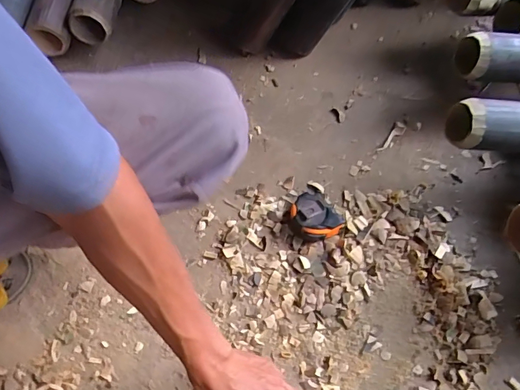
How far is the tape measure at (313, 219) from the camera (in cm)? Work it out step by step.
Edge pixels: (299, 195), (337, 234)
Physical size ≈ 7.8 cm
Size in the image = √((337 - 299)² + (234 - 195)²) = 54 px
Focal length ≈ 420 px
Distance = focal length · physical size / size in the image = 420 · 7.8 / 54 = 60.7 cm
